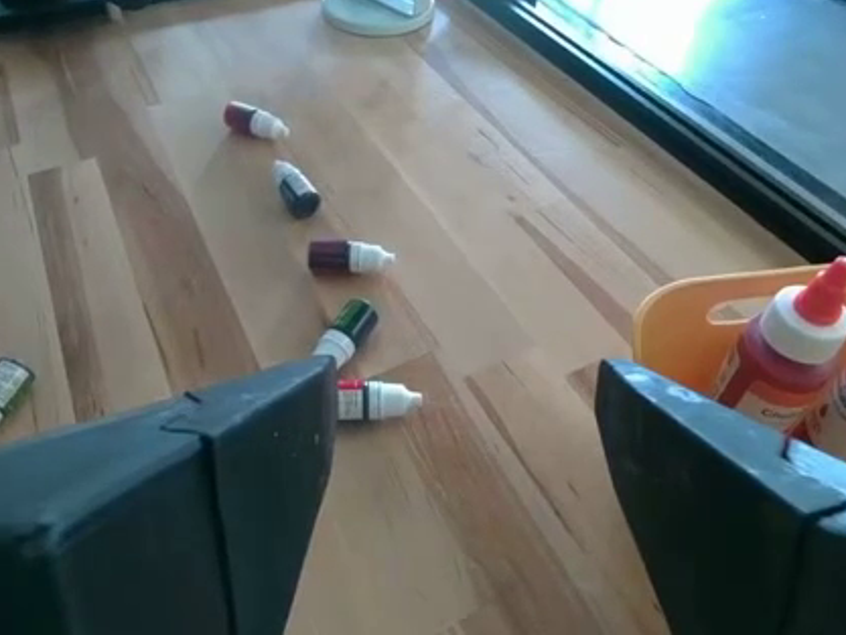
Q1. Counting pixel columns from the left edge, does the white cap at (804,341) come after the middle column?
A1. Yes

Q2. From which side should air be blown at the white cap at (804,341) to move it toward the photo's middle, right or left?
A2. Right

